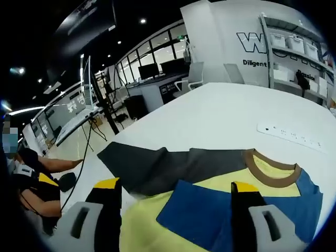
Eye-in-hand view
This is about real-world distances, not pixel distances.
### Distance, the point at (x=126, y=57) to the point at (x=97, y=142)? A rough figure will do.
470 cm

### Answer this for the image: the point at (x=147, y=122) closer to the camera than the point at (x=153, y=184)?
no

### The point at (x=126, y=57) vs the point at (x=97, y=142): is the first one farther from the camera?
yes

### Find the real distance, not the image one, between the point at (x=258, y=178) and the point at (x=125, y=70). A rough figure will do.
658 cm

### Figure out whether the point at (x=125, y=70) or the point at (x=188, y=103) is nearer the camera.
the point at (x=188, y=103)

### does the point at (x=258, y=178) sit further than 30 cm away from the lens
no

